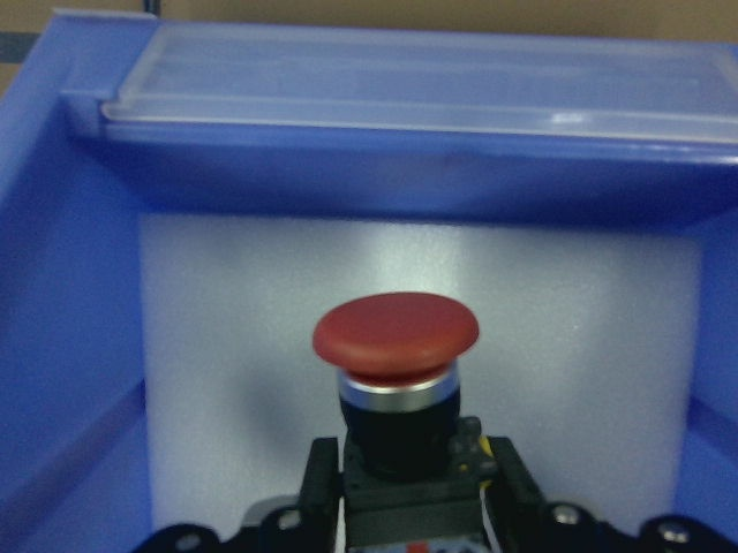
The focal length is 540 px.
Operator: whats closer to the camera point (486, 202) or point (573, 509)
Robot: point (573, 509)
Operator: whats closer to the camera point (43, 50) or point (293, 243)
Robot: point (43, 50)
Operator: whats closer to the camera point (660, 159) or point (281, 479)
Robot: point (660, 159)
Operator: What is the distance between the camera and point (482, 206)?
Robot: 17.8 cm
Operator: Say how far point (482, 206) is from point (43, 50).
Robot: 13.3 cm
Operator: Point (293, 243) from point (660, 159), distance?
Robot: 11.7 cm
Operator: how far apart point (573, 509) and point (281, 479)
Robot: 12.1 cm
